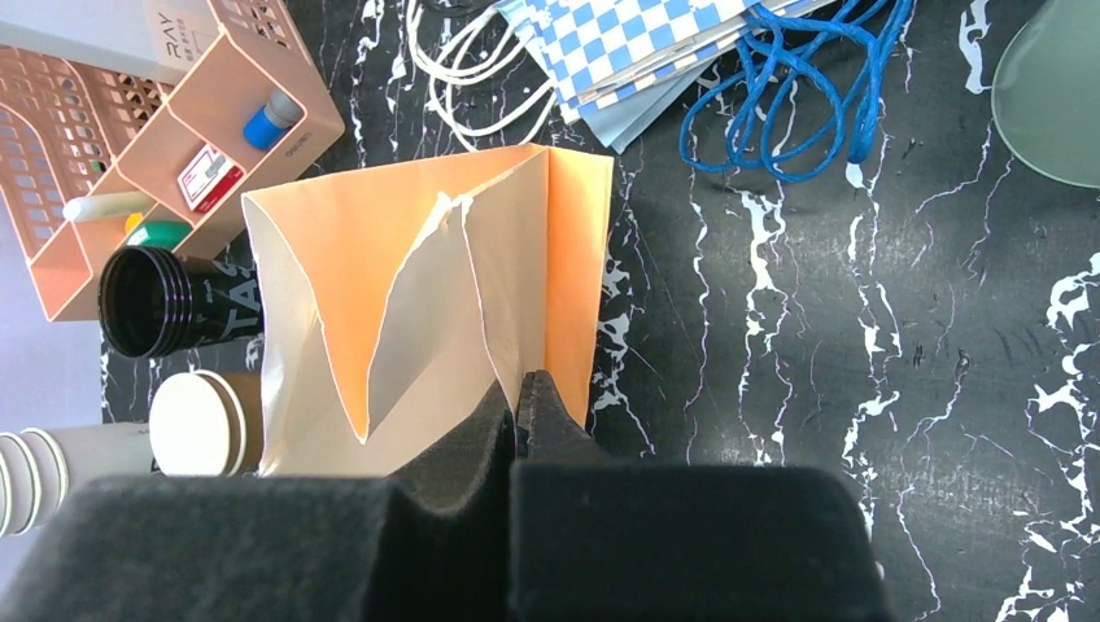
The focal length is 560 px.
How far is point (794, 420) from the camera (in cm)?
34.3
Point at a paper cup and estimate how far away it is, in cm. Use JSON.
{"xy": [39, 441], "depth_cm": 47.3}
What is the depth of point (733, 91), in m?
0.352
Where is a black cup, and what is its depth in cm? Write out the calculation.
Position in the image: (177, 301)
Endpoints: (180, 258), (180, 349)
Span in the image = 349 - 258 = 91 px
True span: about 7.0 cm
Depth = focal length * true span / span in the image = 560 * 7.0 / 91 = 43.1 cm
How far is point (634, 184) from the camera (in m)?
0.380
